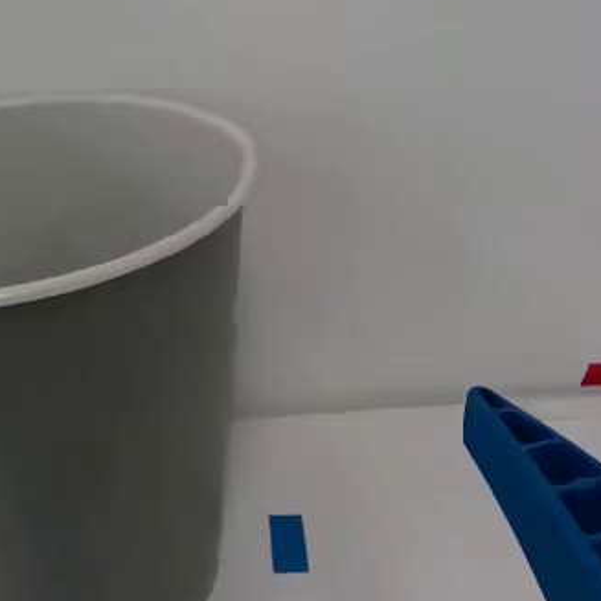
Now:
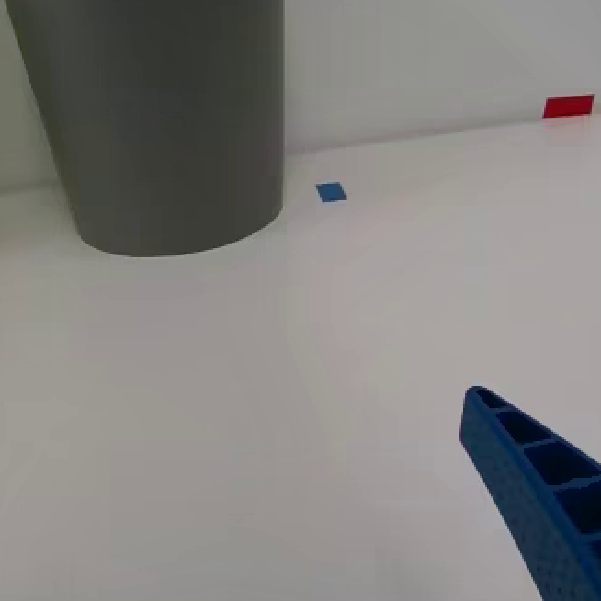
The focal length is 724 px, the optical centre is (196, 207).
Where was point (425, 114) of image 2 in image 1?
[428, 374]
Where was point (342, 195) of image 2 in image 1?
[302, 559]
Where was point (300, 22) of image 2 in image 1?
[272, 264]
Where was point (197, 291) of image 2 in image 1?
out of view
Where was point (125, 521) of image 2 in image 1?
out of view
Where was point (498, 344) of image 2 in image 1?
out of view
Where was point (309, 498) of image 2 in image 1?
out of view
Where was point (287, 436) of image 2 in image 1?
out of view
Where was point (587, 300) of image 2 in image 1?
out of view
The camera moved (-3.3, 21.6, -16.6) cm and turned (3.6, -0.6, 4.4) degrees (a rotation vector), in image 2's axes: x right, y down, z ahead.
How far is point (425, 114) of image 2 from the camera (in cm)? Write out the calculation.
Same point in image 1: (428, 374)
Lens distortion: small
Corrected for the turn = (428, 374) rotated by (-3.6, 0.6, -4.4) degrees = (454, 404)
Parallax in y = 404 − 114 = 290 px
Pixels from centre = 404 − 207 = 197 px
Depth = (focal length × move down − pixels from centre × move ahead) / parallax = (724 × 21.6 − 197 × (-16.6)) / 290 = (15638.4 − (-3270.2)) / 290 = 18908.6 / 290 = 65.2 cm
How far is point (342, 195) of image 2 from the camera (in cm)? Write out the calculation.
Same point in image 1: (302, 559)
Lens distortion: small
Corrected for the turn = (302, 559) rotated by (-3.6, 0.6, -4.4) degrees = (343, 608)
Parallax in y = 608 − 195 = 413 px
Pixels from centre = 608 − 207 = 401 px
Depth = (focal length × move down − pixels from centre × move ahead) / parallax = (724 × 21.6 − 401 × (-16.6)) / 413 = (15638.4 − (-6656.6)) / 413 = 22295 / 413 = 54.0 cm
